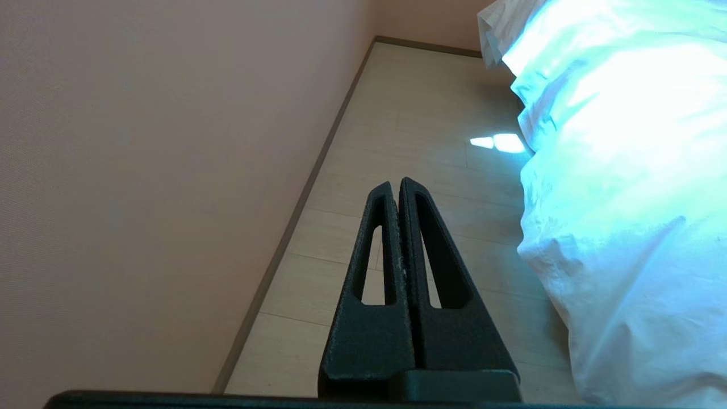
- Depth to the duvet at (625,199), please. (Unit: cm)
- approx. 57.0cm
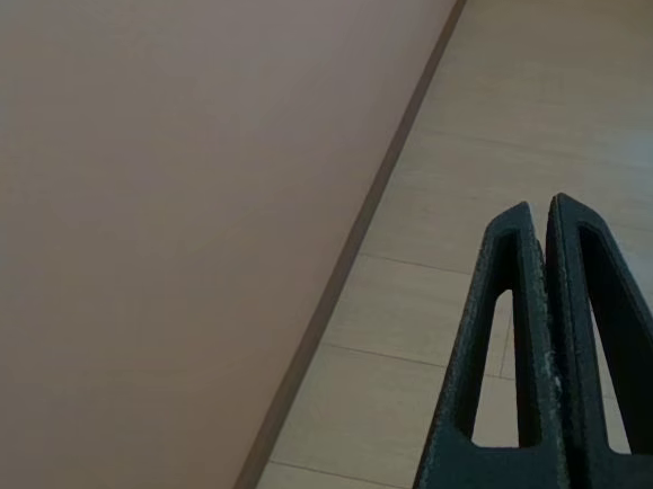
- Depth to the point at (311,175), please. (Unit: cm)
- approx. 95.7cm
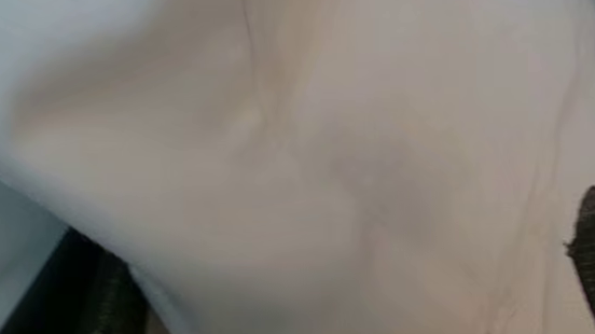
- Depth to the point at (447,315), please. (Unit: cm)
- approx. 15.6cm
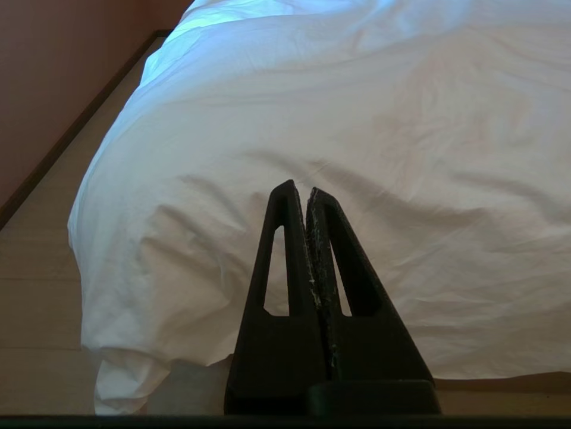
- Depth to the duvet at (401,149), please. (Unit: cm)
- approx. 38.2cm
